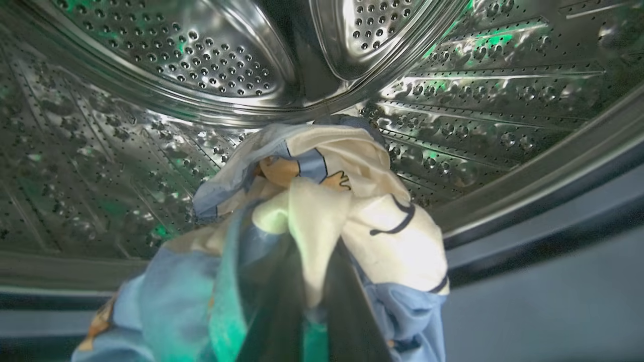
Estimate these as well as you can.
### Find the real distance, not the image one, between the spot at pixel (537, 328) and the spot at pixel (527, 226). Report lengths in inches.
Around 2.0 in, point to point.

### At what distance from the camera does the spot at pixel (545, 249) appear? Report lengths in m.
About 0.120 m.

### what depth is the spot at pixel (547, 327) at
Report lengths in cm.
The camera is 10.9 cm from the spot at pixel (547, 327).

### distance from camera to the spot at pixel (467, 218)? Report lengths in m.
It's about 0.156 m away.

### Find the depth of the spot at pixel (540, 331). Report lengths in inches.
The spot at pixel (540, 331) sits about 4.4 in away.

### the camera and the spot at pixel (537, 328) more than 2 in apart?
Yep.

